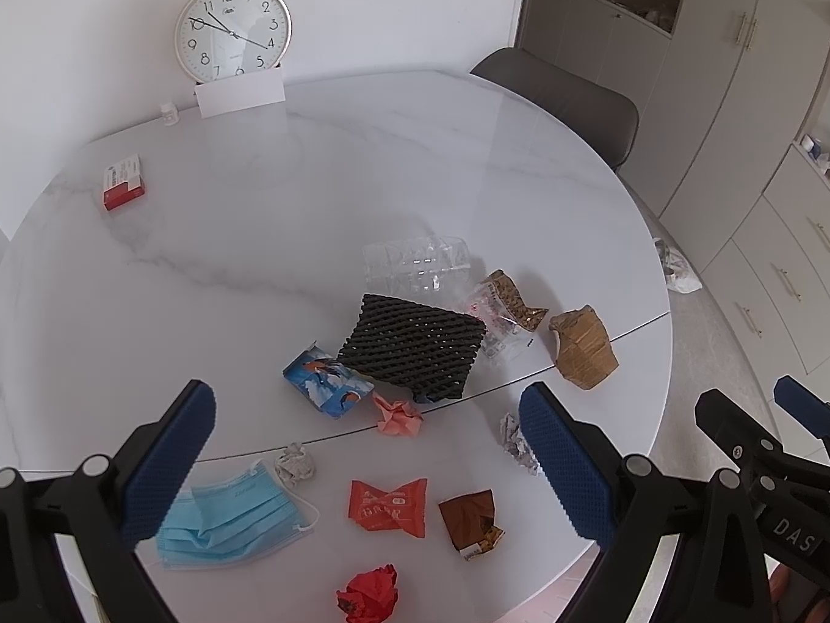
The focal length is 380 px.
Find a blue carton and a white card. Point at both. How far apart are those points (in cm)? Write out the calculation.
Blue carton: at (326, 380), depth: about 35.1 cm
White card: at (241, 94), depth: about 69.4 cm
Offset in the image plane: about 54.8 cm
Depth offset = 69.4 - 35.1 = 34.3 cm
Total distance = sqrt(offset in the image plane^2 + depth offset^2) = sqrt(54.8^2 + 34.3^2) = 64.6 cm
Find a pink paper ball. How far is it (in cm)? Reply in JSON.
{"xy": [400, 417], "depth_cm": 34.4}
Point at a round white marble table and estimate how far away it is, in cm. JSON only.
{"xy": [252, 206], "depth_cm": 53.7}
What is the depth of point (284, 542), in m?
0.28
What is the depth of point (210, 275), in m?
0.46
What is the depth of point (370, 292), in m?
0.45
